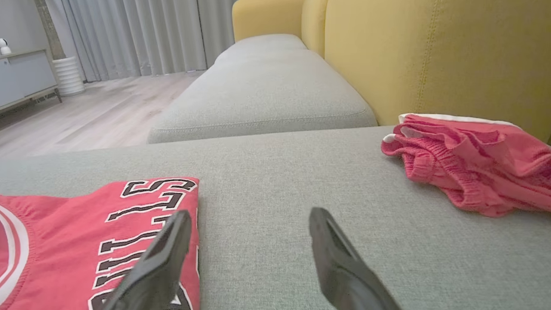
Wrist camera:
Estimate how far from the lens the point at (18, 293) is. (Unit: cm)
16.9cm.
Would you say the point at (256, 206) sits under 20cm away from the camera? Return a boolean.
False
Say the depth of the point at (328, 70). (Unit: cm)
105.0cm.
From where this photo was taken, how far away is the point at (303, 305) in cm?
18.7cm.
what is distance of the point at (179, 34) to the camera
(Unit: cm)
358.0cm.
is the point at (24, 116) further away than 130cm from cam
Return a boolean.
True
